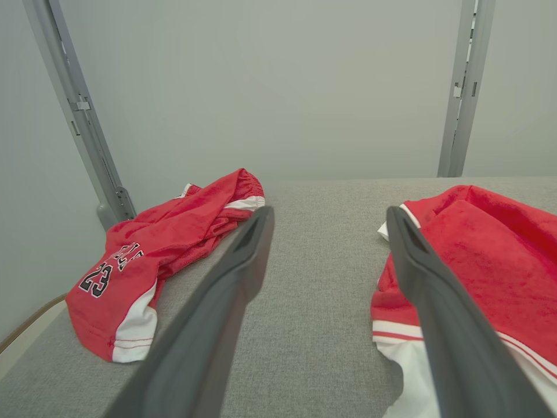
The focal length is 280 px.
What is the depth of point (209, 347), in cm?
6.1
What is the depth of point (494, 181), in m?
0.488
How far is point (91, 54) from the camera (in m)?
0.705
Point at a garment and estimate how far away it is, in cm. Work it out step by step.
Pixel: (174, 234)
Endpoints: (85, 346), (214, 181)
Apparent size = √((214 - 85)² + (346 - 181)²) = 209 px
Real size ≈ 22.6 cm
Distance = focal length · real size / apparent size = 280 · 22.6 / 209 = 30.3 cm
